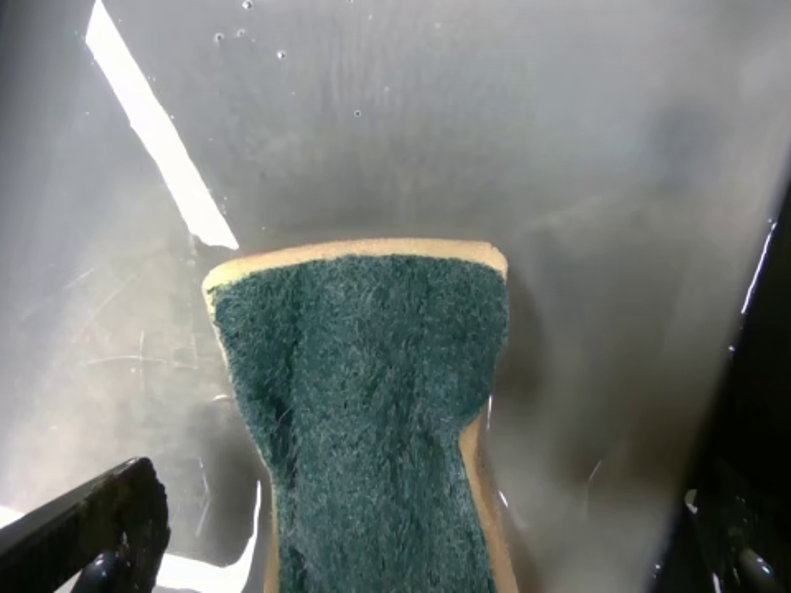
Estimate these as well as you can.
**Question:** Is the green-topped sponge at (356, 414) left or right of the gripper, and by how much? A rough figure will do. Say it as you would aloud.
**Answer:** one centimetre to the left

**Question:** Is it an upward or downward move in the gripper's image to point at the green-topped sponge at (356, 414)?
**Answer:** up

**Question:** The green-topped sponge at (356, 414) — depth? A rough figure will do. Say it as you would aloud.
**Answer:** nine centimetres

